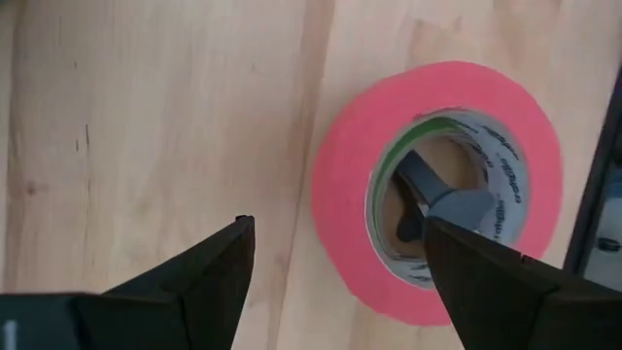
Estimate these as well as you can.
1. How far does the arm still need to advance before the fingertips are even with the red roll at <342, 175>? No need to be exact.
1 in.
